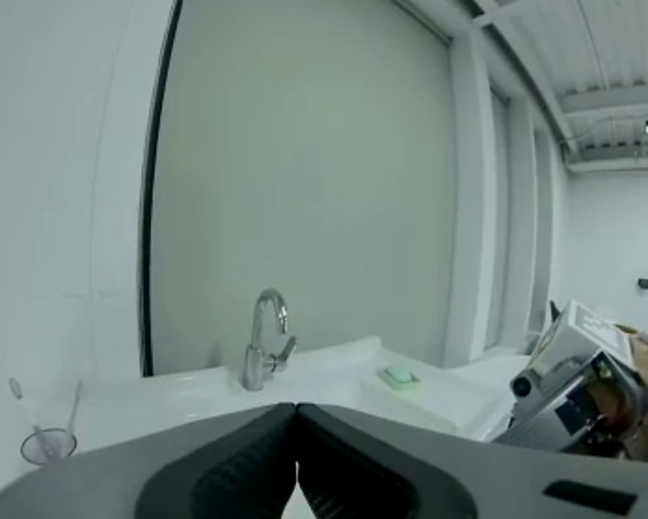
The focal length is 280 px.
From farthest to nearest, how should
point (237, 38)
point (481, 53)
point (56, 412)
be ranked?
point (481, 53) → point (237, 38) → point (56, 412)

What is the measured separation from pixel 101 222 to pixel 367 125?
101.5 cm

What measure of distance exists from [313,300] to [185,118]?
2.298 ft

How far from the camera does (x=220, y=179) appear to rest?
74.8cm

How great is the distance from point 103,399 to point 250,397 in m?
0.321

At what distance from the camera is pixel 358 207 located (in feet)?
3.533

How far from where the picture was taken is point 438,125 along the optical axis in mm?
1442

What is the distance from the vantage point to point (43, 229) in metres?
0.381

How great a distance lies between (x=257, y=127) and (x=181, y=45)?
1.119 ft

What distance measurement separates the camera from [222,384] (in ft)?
1.966

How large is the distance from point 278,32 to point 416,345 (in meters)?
1.489

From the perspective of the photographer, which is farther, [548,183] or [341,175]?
[548,183]

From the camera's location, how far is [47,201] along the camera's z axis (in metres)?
0.382

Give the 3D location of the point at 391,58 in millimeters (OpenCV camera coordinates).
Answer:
(347, -975, 1200)

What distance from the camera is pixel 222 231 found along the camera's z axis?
757mm

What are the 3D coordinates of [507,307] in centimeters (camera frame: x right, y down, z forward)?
(157.1, 40.1, 219.1)

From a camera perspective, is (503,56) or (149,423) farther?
(503,56)

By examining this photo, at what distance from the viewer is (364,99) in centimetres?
108.4

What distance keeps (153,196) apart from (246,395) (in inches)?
21.80

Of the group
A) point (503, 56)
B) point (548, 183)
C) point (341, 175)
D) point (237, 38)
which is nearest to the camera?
point (237, 38)

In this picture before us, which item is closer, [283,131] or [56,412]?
[56,412]

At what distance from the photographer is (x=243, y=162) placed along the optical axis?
30.92 inches

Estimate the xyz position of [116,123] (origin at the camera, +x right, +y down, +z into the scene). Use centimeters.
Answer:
(-41.6, -28.4, 45.2)
